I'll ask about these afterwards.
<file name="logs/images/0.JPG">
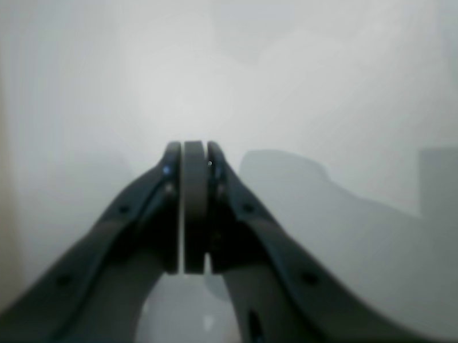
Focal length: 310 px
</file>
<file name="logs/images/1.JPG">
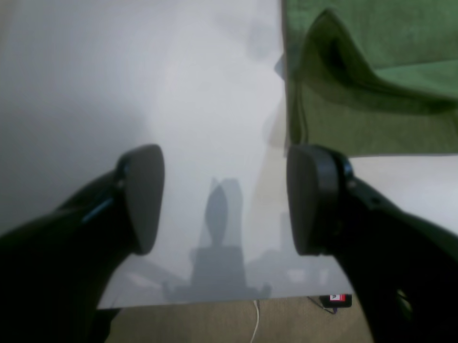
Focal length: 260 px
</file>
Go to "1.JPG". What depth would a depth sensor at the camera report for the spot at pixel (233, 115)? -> About 178 millimetres.
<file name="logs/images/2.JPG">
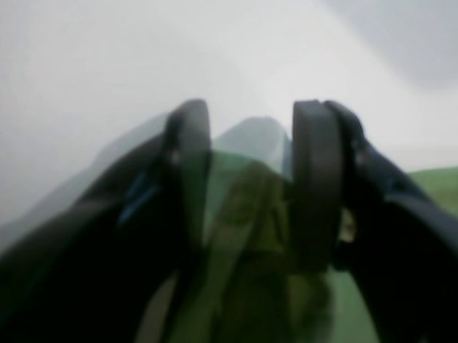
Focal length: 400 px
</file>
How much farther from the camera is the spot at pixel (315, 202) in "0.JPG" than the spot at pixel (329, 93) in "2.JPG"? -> 23 millimetres.
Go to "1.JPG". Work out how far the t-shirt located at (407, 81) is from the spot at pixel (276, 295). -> About 176 millimetres.
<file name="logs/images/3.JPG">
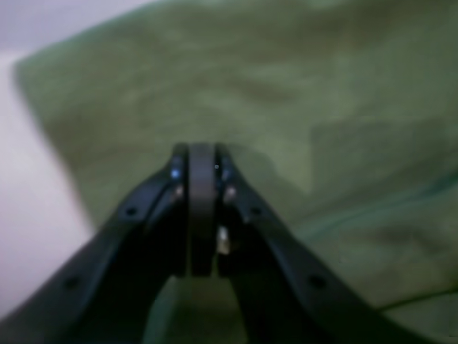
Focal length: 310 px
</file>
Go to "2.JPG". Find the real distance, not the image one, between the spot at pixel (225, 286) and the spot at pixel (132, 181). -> About 42 millimetres.
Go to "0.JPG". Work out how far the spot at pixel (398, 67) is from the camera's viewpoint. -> About 129 millimetres.
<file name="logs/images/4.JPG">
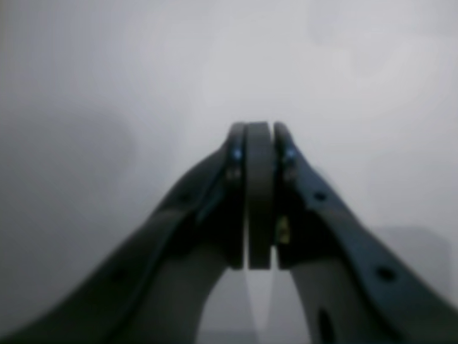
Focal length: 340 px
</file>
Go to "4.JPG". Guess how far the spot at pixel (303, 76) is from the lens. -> About 170 millimetres.
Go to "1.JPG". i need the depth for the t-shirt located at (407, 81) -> About 173 millimetres.
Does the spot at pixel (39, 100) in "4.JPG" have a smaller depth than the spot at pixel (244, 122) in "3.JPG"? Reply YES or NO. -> NO.
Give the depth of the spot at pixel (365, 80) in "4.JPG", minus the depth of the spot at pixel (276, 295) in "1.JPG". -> -25 millimetres.
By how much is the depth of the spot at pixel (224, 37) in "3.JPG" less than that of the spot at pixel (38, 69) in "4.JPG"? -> 69 millimetres.
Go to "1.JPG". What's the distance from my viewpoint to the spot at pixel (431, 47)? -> About 176 millimetres.
